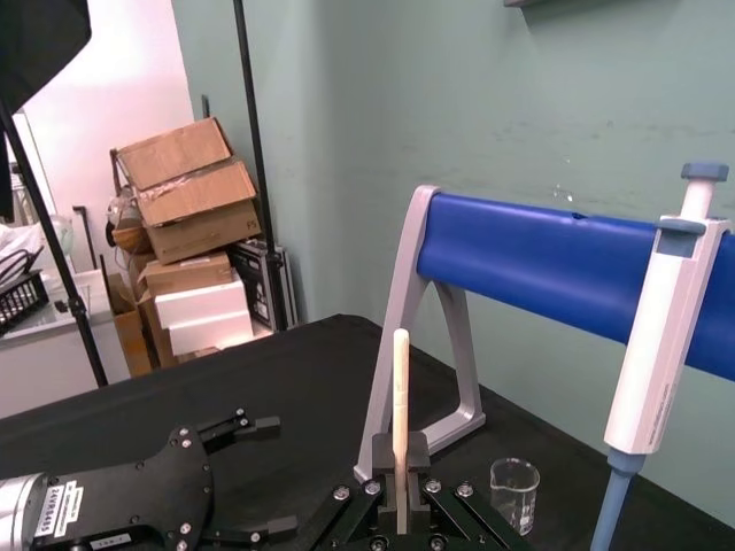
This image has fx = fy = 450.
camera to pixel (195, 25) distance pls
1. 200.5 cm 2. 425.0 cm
1. 200.5 cm
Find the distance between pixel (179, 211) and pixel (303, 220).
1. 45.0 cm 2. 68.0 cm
1. 45.0 cm
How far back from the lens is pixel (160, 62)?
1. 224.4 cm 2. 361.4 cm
1. 224.4 cm
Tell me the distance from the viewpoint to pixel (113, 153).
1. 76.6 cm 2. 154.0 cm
2. 154.0 cm
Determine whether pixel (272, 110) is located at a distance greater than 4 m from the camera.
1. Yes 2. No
2. No
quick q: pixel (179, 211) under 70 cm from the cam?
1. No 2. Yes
1. No
